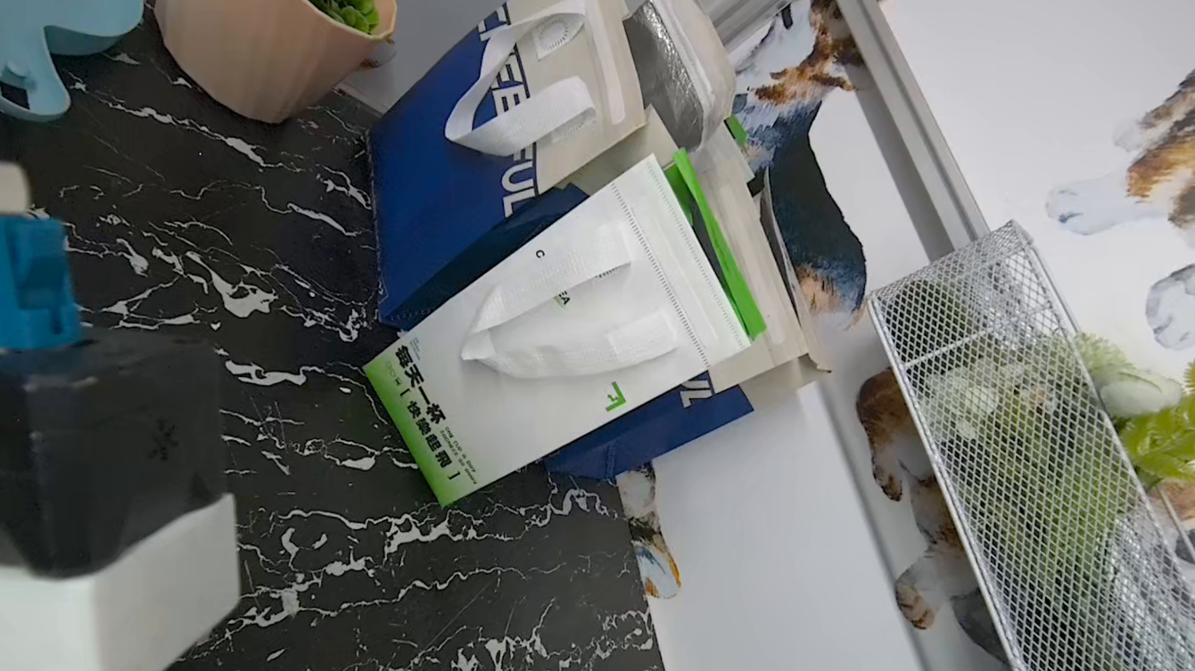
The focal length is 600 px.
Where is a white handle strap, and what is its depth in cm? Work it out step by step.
Location: (639, 341)
Endpoints: (481, 361), (679, 335)
Size in pixels = √((679 - 481)² + (361 - 335)²) = 200 px
Real size ≈ 12.6 cm
Depth = focal length × real size / size in pixels = 600 × 12.6 / 200 = 37.8 cm
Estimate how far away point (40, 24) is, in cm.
33.4
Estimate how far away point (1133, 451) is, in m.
0.376
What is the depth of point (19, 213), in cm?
7.8
